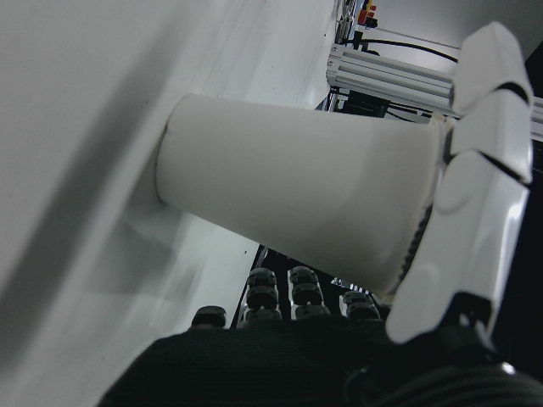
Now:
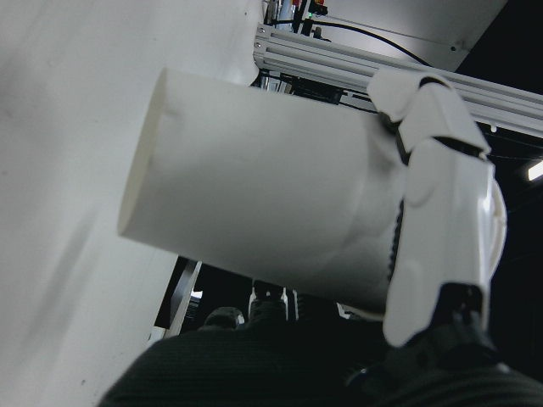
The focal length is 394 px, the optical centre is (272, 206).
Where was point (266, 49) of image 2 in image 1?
[339, 68]
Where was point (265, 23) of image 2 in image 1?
[337, 42]
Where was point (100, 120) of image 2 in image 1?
hidden
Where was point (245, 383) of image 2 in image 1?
on the gripper
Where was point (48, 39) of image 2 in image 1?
[221, 74]
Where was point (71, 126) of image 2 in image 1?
hidden
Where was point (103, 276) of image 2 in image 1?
[211, 278]
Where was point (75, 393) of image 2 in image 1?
hidden
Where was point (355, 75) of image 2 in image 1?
[425, 94]
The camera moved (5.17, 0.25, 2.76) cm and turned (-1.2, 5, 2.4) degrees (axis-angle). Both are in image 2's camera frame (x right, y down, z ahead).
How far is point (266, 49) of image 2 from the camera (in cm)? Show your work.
Same point in image 1: (339, 68)
Lens distortion: small
Corrected for the turn = (339, 68) rotated by (1.2, -5, -2.4) degrees = (298, 58)
Shift in x = 298 − 266 = 32 px
Pixels from centre = 298 − 272 = 26 px
Depth = (focal length × move right − pixels from centre × move ahead) ÷ shift = (394 × 5.17 − 26 × 2.76) ÷ 32 = (2036.98 − 71.76) ÷ 32 = 1965.22 ÷ 32 = 61.4 cm
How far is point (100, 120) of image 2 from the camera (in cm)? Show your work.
Same point in image 1: hidden, so can't triangulate
Depth by eye ≈ 23.7 cm
